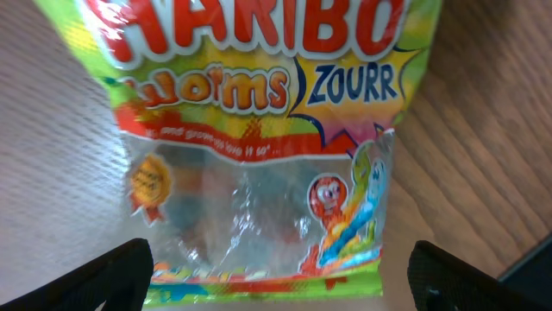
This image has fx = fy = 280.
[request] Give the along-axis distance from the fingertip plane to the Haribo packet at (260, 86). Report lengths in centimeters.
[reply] 2.4 cm.
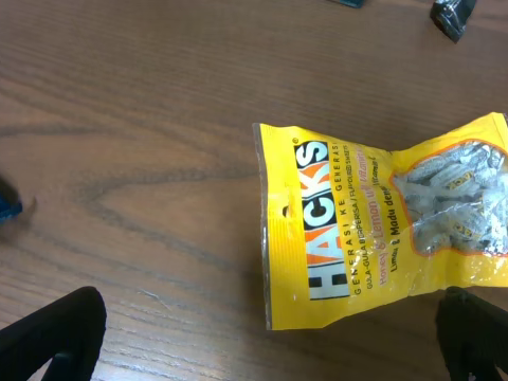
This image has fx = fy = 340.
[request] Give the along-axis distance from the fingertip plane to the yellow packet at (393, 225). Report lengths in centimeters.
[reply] 8.1 cm.
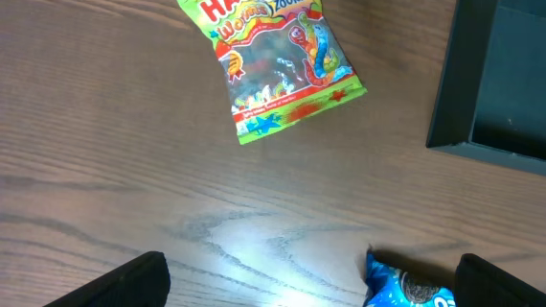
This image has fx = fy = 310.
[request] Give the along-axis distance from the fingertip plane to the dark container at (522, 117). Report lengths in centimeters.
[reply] 26.3 cm.
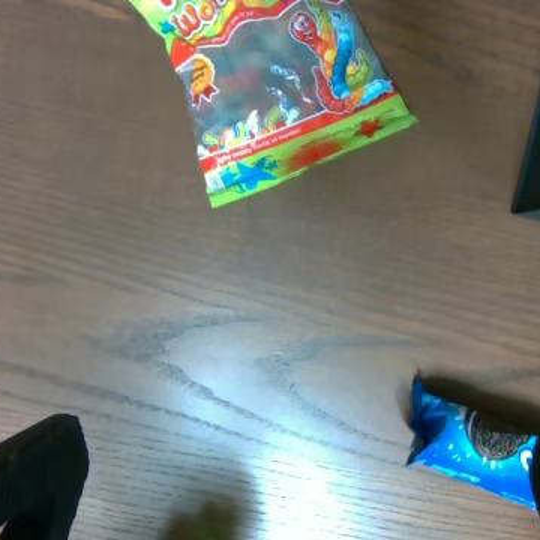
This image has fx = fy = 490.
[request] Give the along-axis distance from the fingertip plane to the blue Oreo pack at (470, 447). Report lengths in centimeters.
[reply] 14.9 cm.
